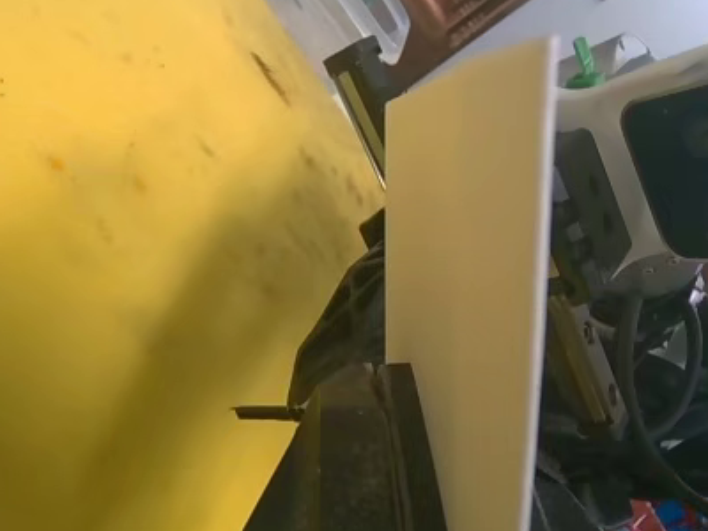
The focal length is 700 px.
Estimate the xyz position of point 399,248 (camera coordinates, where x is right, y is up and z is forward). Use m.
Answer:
(0.006, 0.002, 0.092)

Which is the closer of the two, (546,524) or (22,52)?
(546,524)

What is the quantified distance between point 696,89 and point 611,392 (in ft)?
0.255

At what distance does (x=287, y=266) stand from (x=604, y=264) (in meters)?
0.127

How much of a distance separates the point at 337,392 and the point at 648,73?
129 millimetres

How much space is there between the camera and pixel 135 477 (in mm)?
148

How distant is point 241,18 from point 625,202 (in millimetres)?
262

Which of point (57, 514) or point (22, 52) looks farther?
point (22, 52)

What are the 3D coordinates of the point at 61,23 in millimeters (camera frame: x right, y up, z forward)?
(-93, 77, 224)

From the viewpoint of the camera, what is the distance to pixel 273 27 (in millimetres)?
410

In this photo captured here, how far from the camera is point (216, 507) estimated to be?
164 mm

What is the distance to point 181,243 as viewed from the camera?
21.4cm

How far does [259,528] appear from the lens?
64 millimetres

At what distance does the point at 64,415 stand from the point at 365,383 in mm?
88

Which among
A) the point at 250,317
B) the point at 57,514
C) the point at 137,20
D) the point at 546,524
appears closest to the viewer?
the point at 546,524

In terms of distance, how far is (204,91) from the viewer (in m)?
0.287

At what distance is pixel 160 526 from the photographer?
14.6 centimetres

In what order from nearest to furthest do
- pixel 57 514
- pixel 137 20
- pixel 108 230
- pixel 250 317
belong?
pixel 57 514 < pixel 108 230 < pixel 250 317 < pixel 137 20

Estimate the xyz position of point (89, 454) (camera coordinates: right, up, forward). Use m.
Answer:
(-0.055, -0.039, 0.141)

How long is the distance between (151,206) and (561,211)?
0.118m

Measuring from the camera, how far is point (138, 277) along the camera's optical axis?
0.188 metres

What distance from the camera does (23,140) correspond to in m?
0.178

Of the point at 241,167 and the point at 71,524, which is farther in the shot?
the point at 241,167
